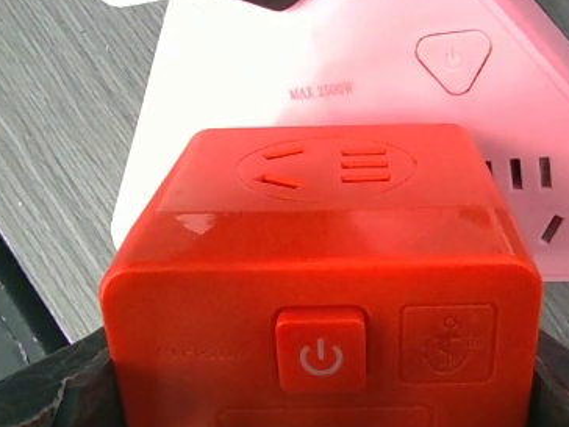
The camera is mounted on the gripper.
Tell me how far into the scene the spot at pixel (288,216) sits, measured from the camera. That's 9.9 cm.
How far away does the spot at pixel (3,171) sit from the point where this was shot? Maybe 26.6 cm.
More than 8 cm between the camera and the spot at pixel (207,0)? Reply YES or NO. YES
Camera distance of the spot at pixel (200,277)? About 8.8 cm from the camera.
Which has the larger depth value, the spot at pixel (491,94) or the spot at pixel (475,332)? Looks like the spot at pixel (491,94).
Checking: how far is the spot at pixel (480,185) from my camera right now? Maybe 10.6 cm.
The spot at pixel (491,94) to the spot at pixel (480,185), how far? Looks like 4.5 cm.
